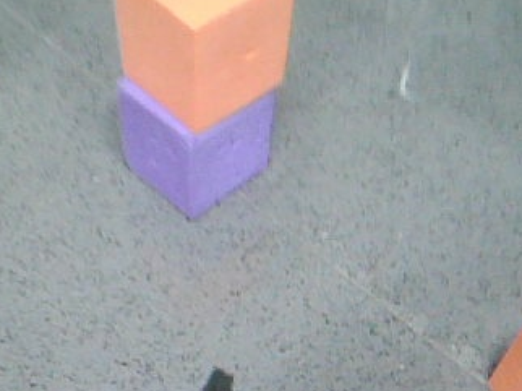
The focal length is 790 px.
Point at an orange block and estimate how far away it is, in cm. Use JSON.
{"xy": [203, 23], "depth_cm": 33.8}
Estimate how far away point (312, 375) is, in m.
0.384
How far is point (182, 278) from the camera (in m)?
0.415
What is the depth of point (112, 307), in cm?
40.6
